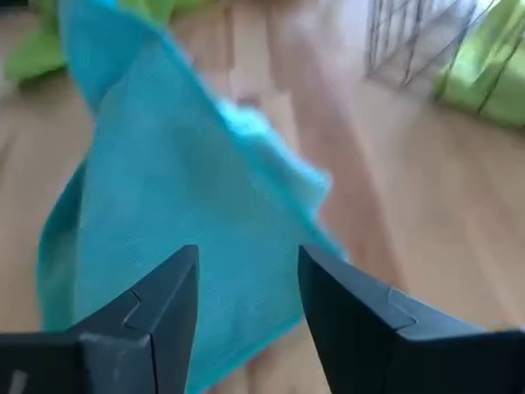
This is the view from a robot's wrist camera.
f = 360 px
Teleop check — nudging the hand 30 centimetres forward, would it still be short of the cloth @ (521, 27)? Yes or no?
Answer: no
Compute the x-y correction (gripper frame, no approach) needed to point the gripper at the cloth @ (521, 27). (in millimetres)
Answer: right by 232 millimetres; up by 85 millimetres
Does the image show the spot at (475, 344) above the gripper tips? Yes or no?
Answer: no
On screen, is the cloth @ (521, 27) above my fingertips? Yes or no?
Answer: yes
